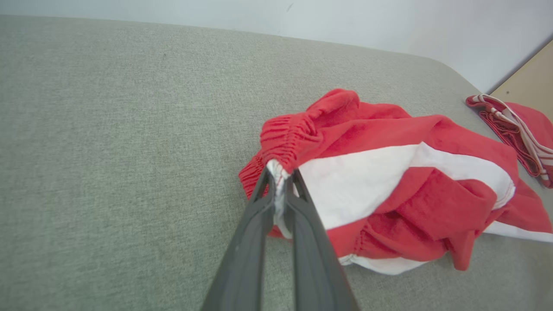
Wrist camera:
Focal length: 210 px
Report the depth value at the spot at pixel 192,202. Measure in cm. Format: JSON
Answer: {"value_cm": 14}
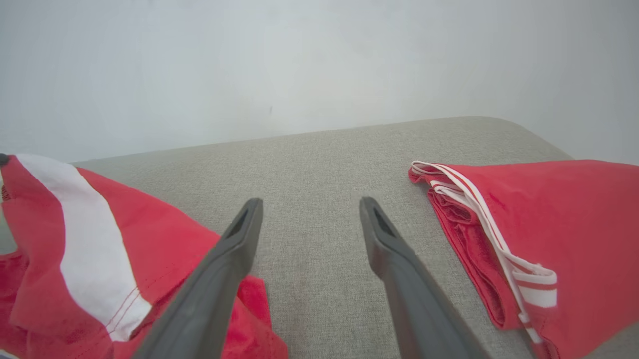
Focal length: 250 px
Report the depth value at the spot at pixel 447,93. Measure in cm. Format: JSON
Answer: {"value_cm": 51}
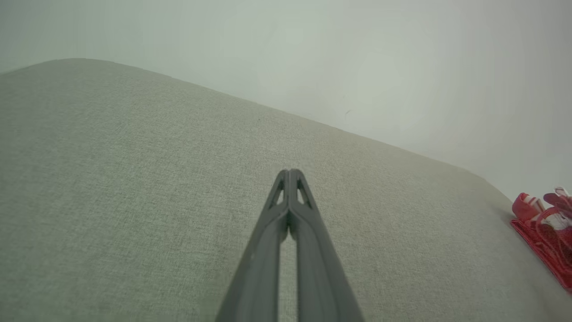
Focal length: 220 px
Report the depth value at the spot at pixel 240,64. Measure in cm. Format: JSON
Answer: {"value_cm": 53}
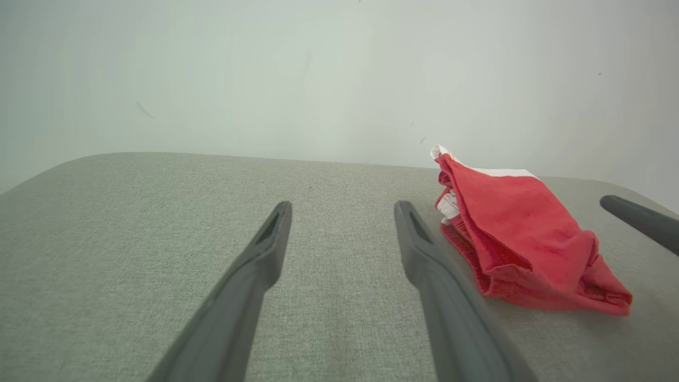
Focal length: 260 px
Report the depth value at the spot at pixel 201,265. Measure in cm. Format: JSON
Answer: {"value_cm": 20}
